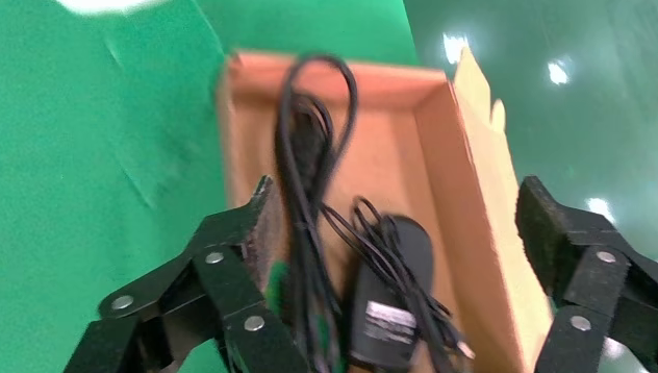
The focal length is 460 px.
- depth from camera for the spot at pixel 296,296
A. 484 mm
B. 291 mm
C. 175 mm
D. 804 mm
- B
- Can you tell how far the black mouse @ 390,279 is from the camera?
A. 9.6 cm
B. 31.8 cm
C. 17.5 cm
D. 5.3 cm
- B
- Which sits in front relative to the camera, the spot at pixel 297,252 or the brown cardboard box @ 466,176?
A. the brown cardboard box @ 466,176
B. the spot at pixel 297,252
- B
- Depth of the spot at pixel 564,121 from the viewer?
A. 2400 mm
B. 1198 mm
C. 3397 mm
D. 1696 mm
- D
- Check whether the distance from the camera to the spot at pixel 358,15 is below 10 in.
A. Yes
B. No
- B
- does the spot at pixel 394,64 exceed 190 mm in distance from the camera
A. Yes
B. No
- A
